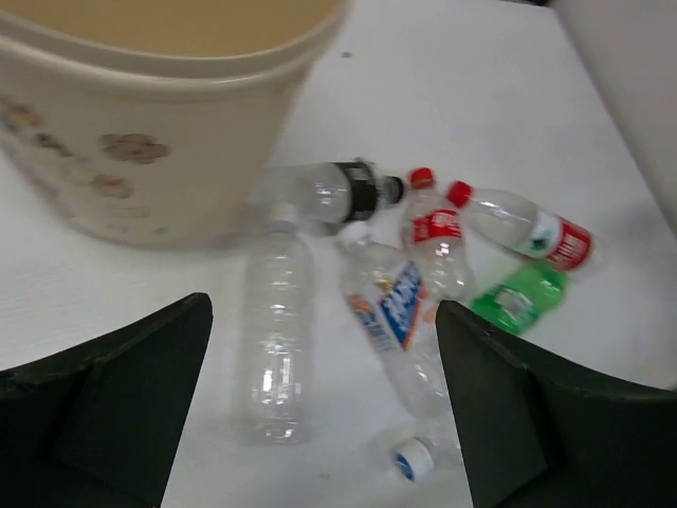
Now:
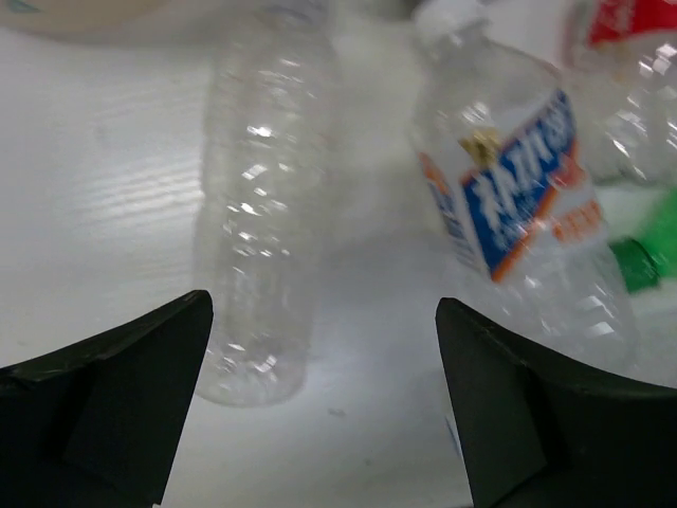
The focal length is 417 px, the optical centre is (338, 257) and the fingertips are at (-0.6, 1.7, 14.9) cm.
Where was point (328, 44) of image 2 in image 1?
[303, 243]
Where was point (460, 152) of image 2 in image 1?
[375, 288]
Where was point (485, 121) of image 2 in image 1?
[384, 273]
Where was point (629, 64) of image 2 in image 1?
[432, 250]
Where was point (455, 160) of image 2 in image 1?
[373, 292]
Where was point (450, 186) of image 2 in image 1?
[373, 306]
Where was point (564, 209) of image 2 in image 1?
[426, 307]
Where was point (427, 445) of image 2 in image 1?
[387, 485]
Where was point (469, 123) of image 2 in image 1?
[376, 275]
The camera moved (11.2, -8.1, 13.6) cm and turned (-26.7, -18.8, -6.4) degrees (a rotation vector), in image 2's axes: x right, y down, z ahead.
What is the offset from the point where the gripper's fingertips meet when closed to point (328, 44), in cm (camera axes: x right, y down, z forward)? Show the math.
In image 1: (303, 243)
Lens distortion: small
Without the rotation = (303, 243) rotated by (26.7, 18.8, 6.4) degrees = (464, 28)
Parallax in x = 464 - 328 = 136 px
Pixels from centre = 464 - 338 = 126 px
Depth = (focal length * move right - pixels from centre * move ahead) / parallax = (417 * 11.2 - 126 * 13.6) / 136 = (4670.4 - 1713.6) / 136 = 2956.8 / 136 = 21.7 cm
Right of the camera = (x - centre x) * depth / focal length = (328 - 338) * 21.7 / 417 = -0.5 cm
Down from the camera = (y - centre y) * depth / focal length = (44 - 257) * 21.7 / 417 = -11.1 cm
Offset = (right, down, depth) - fingertips = (-0.5, -11.1, 21.7) - (-0.6, 1.7, 14.9) = (0.1, -12.8, 6.8) cm
Between the fingers? no
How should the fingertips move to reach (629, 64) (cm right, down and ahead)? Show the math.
In image 1: (432, 250)
Lens distortion: too large to triangulate
Depth by eye ~ 22.4 cm
Right of the camera ~ 15.9 cm
Down from the camera ~ -10.6 cm
Offset = (right, down, depth) - fingertips = (15.9, -10.6, 22.4) - (-0.6, 1.7, 14.9) = (16.5, -12.3, 7.5) cm
Between the fingers? no
